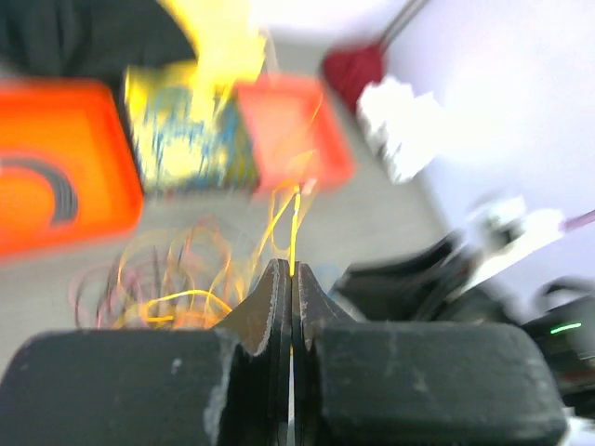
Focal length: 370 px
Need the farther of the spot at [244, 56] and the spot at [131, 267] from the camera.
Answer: the spot at [244, 56]
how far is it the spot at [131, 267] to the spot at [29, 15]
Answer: 33.1 cm
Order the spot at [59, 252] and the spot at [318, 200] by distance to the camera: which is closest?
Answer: the spot at [59, 252]
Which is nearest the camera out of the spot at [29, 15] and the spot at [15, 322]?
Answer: the spot at [15, 322]
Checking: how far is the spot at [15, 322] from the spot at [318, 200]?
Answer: 45.9 cm
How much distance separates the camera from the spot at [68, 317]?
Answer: 40.6 cm
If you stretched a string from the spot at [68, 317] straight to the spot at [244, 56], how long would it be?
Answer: 50.0 cm
